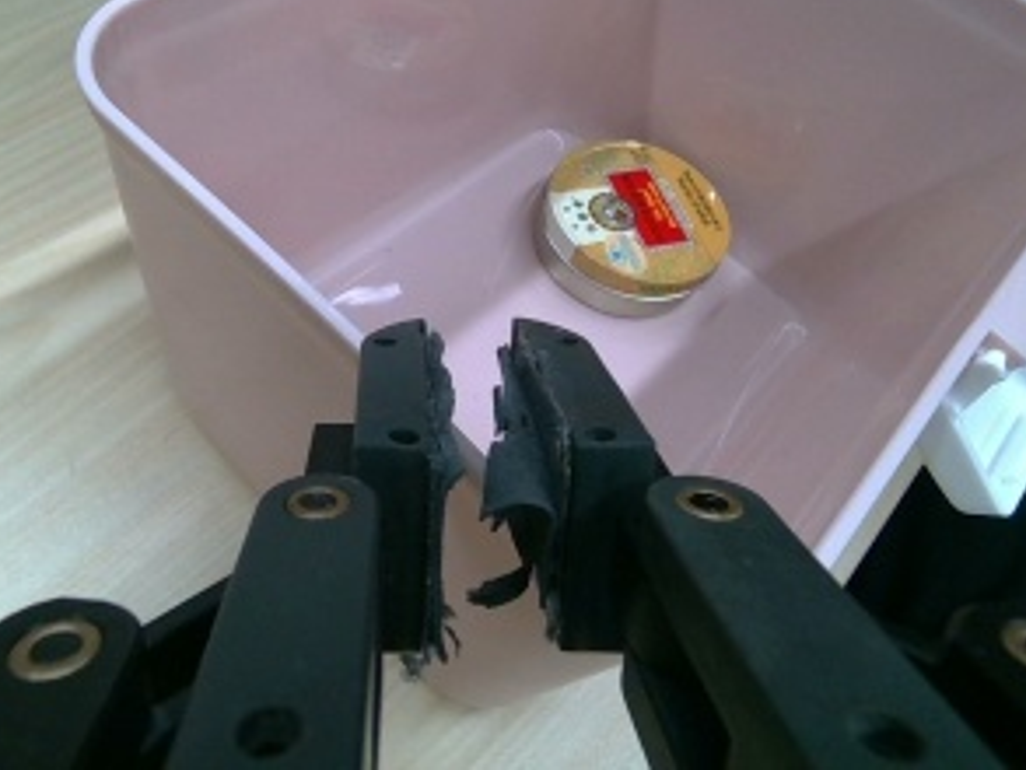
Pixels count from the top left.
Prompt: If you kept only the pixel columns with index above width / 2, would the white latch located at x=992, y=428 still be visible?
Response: yes

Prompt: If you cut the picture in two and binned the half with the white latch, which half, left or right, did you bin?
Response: right

